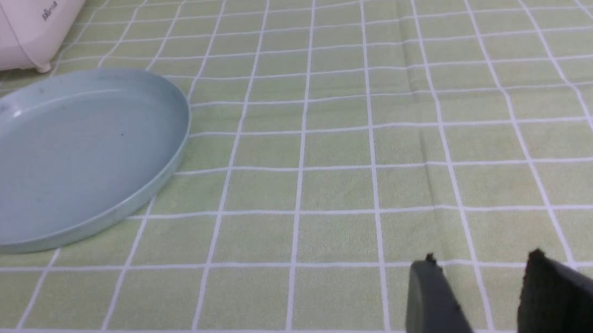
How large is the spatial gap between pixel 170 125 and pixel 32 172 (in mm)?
103

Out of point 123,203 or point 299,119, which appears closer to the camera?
point 123,203

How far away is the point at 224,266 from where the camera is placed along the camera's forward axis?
27.0 centimetres

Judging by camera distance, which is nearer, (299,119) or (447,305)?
(447,305)

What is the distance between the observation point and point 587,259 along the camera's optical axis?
241mm

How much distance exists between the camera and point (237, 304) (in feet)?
0.82

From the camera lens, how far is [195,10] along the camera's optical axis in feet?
1.73

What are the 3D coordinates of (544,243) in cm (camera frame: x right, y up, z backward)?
(12.6, -4.0, -25.2)

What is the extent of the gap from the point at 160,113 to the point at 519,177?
261 millimetres

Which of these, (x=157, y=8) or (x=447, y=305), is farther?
(x=157, y=8)

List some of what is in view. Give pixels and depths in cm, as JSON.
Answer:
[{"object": "plate", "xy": [58, 153], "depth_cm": 36.4}]

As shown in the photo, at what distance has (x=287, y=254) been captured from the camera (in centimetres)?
27.0

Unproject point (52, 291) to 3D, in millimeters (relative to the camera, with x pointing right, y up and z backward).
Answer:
(-137, -70, -272)

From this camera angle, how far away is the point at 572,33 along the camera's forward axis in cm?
39.3

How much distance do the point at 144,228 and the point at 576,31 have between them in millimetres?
359

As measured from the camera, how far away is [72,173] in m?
0.34

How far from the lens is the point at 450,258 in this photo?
253mm

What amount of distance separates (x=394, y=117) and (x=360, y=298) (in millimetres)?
150
